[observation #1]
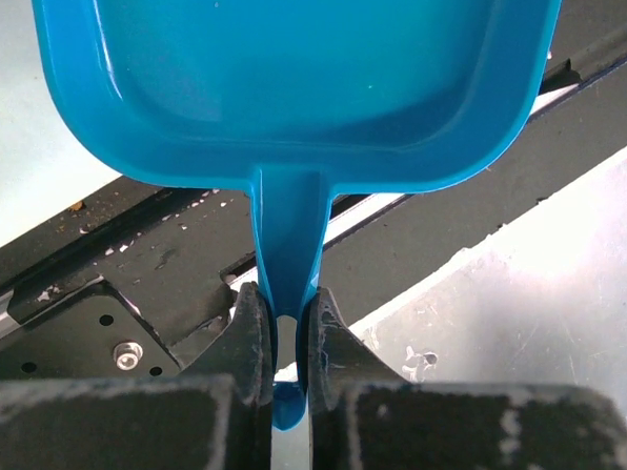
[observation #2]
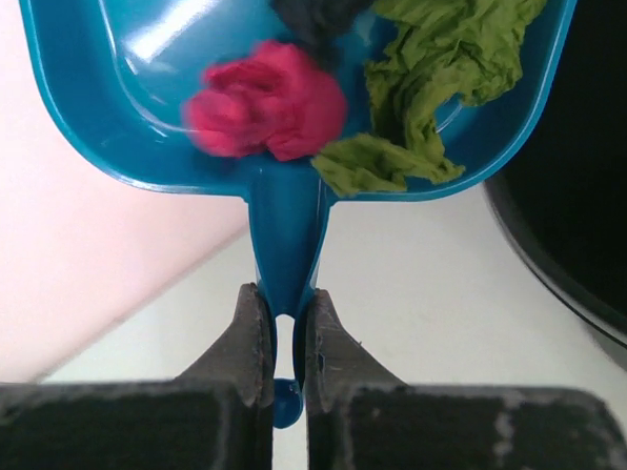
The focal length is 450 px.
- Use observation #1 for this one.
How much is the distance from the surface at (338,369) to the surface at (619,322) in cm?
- 40.9 cm
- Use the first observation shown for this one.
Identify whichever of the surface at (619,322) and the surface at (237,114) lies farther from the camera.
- the surface at (619,322)
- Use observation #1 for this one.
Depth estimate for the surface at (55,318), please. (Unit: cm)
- 20.1 cm
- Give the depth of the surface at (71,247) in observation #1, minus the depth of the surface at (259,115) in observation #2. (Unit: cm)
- 9.3 cm
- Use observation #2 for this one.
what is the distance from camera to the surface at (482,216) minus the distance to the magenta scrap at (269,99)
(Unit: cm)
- 35.2 cm
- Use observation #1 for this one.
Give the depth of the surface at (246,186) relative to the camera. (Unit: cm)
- 11.6 cm
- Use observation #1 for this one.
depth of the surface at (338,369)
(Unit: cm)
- 8.1 cm
